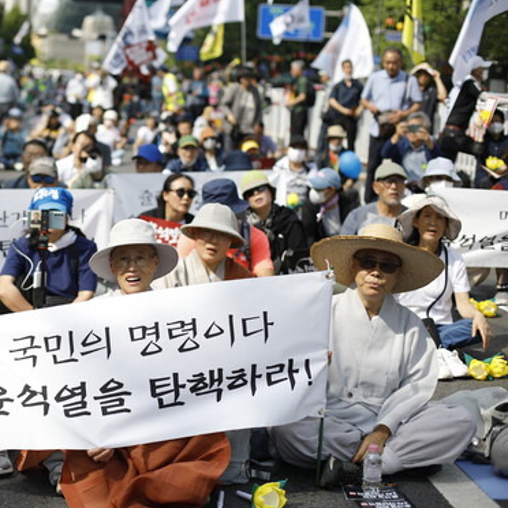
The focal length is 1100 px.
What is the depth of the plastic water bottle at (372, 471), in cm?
507.0
